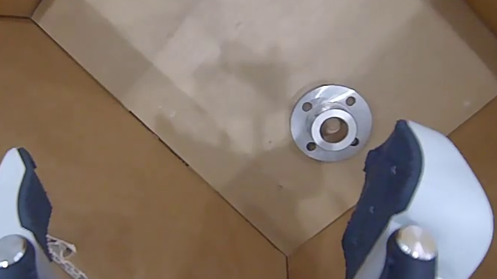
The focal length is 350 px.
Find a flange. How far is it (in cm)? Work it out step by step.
Pixel: (332, 120)
Edge pixels: (290, 123), (371, 123)
Size in the image = 371 - 290 = 81 px
Real size: about 5.7 cm
Distance from the camera = focal length * real size / size in the image = 350 * 5.7 / 81 = 24.6 cm
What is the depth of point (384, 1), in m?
0.230
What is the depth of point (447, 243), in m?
0.078
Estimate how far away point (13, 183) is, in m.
0.099
